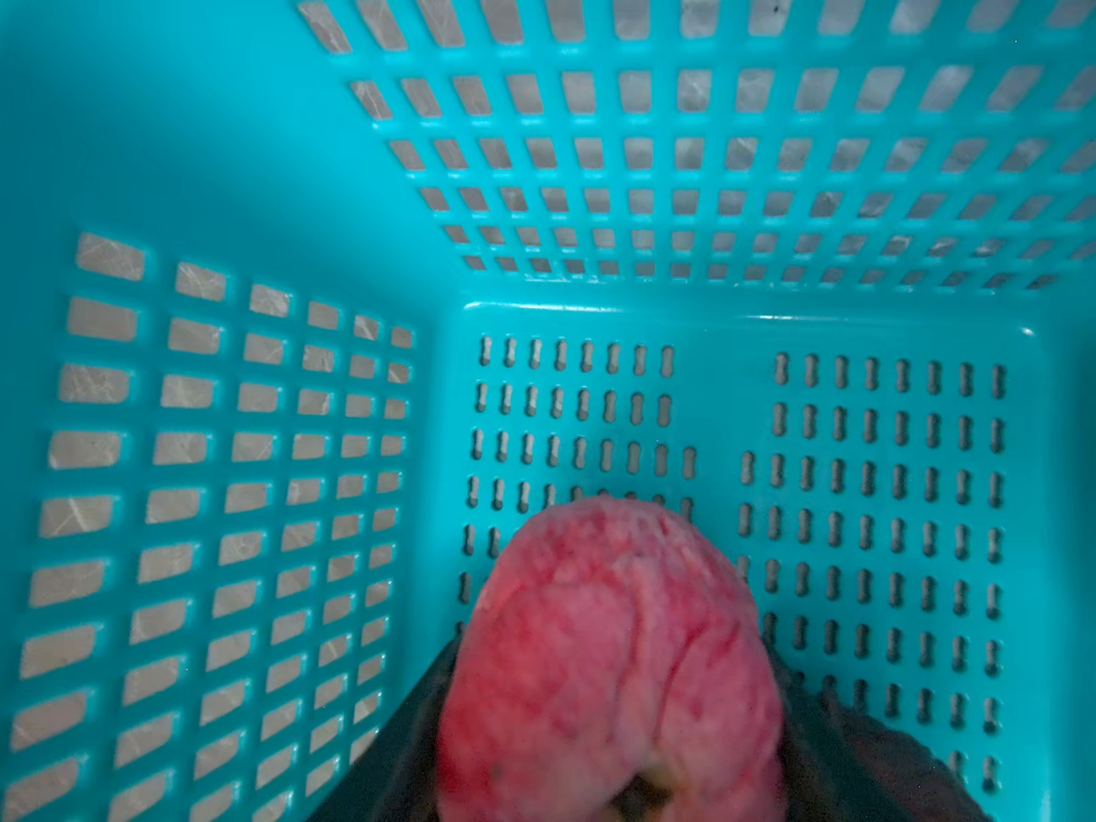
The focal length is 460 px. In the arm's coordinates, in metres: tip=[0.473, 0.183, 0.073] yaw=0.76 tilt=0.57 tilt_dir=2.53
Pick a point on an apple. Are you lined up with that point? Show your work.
Apple: at (607, 663)
Spot straight below the gripper: (614, 667)
Offset right in the image ≈ 0.003 m
Offset up in the image ≈ 0.013 m
Image right, in the arm's axes = (cos(yaw), sin(yaw)) = (cos(0.76), sin(0.76)) = (0.725, 0.689)
Image up, in the arm's axes = (-sin(yaw), cos(yaw)) = (-0.689, 0.725)
Move = offset right · image right + offset up · image up = 0.003 · (0.725, 0.689) + 0.013 · (-0.689, 0.725) = (-0.007, 0.011) m
Goal = tip + move = (0.473, 0.183) + (-0.007, 0.011) = (0.466, 0.194) m
Distance to move = √((-0.007)² + 0.011²) = 0.013 m
Lined up (within 0.02 m)? 0.013 < 0.02, so yes
